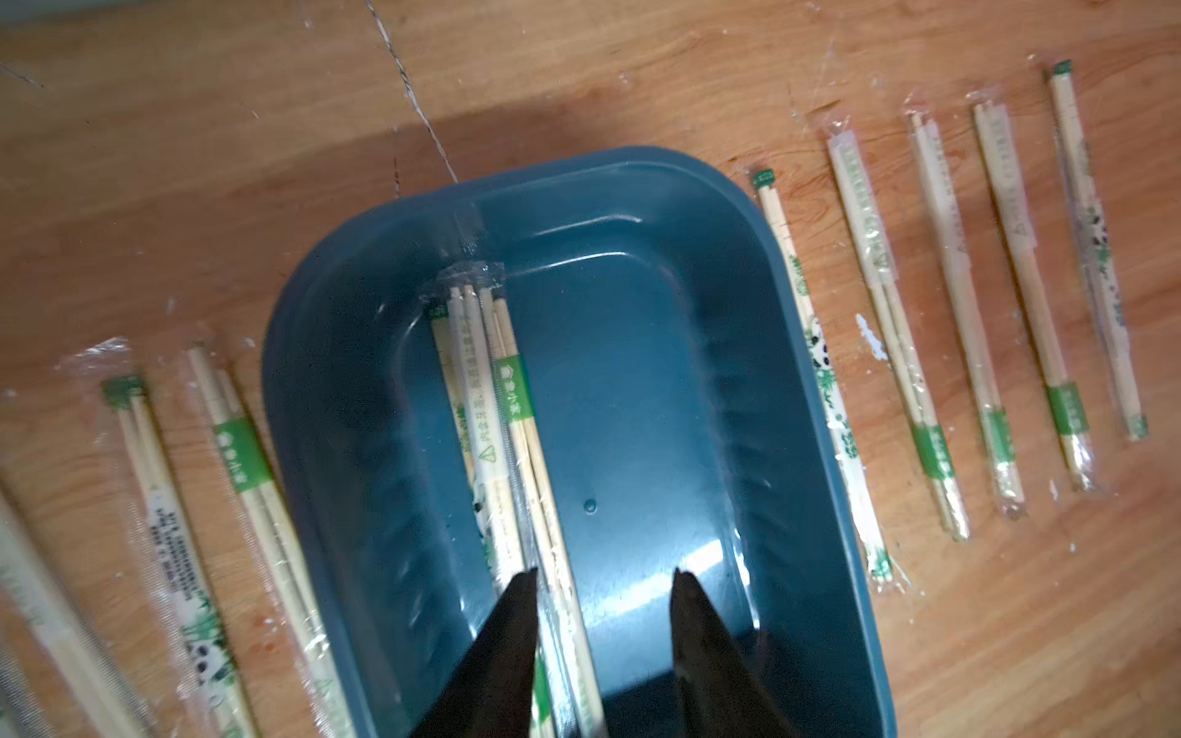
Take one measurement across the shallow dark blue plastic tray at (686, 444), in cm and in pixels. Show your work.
Real span ≈ 16.5 cm
Edges: (305, 549), (824, 424)
Apparent span = √((824 − 305)² + (549 − 424)²) = 534 px
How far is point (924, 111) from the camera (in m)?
0.217
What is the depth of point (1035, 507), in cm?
23.2
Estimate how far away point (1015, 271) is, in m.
0.226
